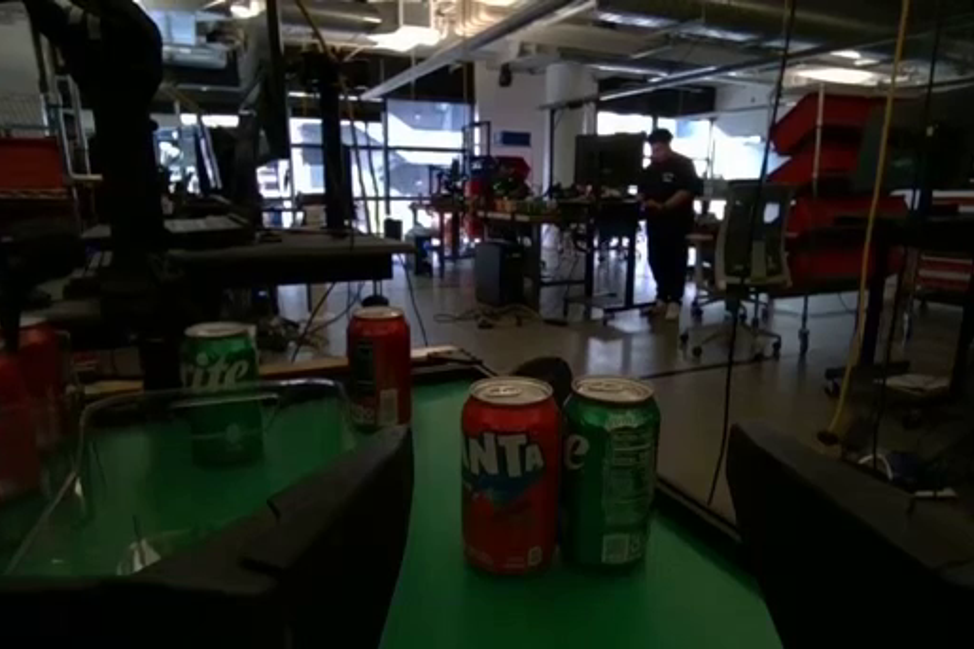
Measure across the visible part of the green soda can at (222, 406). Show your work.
Actual span ≈ 13.0 cm
Endpoints: (215, 322), (227, 463)
Apparent span = sqrt((227 - 215)^2 + (463 - 322)^2) = 142 px
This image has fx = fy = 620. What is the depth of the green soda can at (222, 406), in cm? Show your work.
Depth = focal length * actual span / apparent span = 620 * 13.0 / 142 = 56.8 cm
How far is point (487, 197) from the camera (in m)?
5.201
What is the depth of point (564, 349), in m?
3.999
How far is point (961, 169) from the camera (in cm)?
279.9
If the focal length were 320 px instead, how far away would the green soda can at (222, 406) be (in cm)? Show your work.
Depth = focal length * actual span / apparent span = 320 * 13.0 / 142 = 29.3 cm
